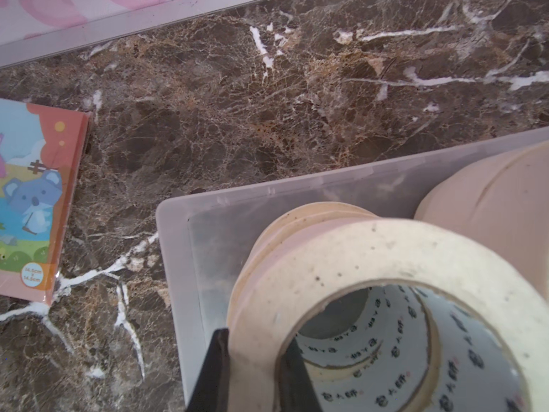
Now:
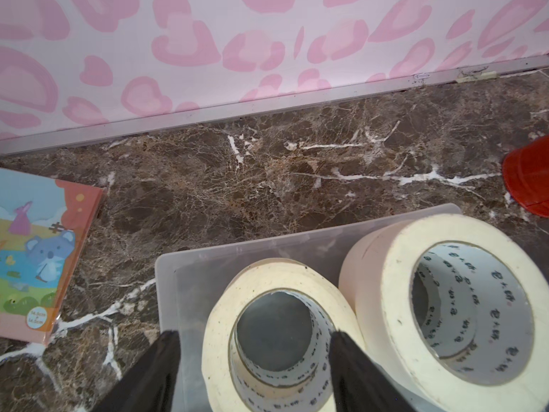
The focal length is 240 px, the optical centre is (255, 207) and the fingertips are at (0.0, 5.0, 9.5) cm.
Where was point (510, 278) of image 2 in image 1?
out of view
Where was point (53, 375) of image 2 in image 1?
[63, 335]
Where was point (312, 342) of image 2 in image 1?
[368, 308]
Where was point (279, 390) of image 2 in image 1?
[327, 372]
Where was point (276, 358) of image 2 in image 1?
[320, 323]
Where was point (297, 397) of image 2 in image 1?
[354, 385]
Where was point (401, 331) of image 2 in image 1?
out of view
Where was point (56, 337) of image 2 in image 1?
[59, 295]
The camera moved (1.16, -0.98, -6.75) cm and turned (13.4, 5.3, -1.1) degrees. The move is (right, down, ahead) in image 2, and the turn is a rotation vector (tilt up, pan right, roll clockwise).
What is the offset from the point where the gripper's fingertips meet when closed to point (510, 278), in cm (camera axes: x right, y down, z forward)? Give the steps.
Match in image 1: out of view, so can't triangulate
Estimated depth ≈ 15.7 cm
Right of the camera ≈ 16.8 cm
Down from the camera ≈ 4.3 cm
Offset = (right, down, depth) − fingertips = (16.8, 4.3, 15.7) − (0.0, 5.0, 9.5) = (16.8, -0.7, 6.2) cm
If I closed now, would that point be between the fingertips? no
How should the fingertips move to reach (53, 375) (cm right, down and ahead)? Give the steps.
Match in image 1: (63, 335)
Lens distortion: small
Corrected for the turn = (63, 335) rotated by (-13.4, -5.3, 1.1) degrees = (-23, 432)
Parallax in x = -23 − 53 = -76 px
Pixels from centre = -23 − 255 = -278 px
Depth = (focal length × move right − pixels from centre × move ahead) ÷ parallax = (240 × 1.16 − (-278) × (-6.75)) ÷ (-76) = (278.4 − 1876.5) ÷ (-76) = -1598.1 ÷ (-76) = 21.0 cm
Right of the camera ≈ -17.7 cm
Down from the camera ≈ 13.7 cm
Offset = (right, down, depth) − fingertips = (-17.7, 13.7, 21.0) − (0.0, 5.0, 9.5) = (-17.7, 8.7, 11.5) cm
If I closed now, would that point be between the fingertips? no
